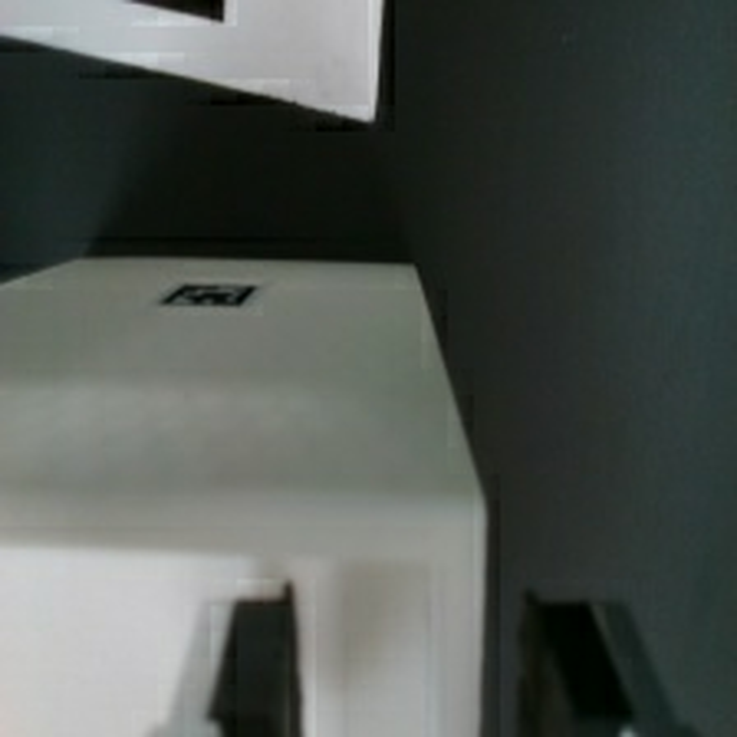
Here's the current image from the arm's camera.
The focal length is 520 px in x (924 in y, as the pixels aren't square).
In this image, the depth of the point at (524, 547) is roughly 7.4 inches.
Seen from the camera, the point at (554, 498) lies at a depth of 7.3 inches.
The point at (491, 304) and the point at (554, 498) sit about 1.8 inches from each other.
The z-distance from the camera to the point at (47, 126) is 6.8 inches.
The distance from the camera to the point at (689, 541) is 7.4 inches.
Seen from the camera, the point at (4, 172) lies at a depth of 6.9 inches.
The scene depth at the point at (406, 31) is 6.6 inches.
The point at (491, 304) sits 7.0 inches from the camera.
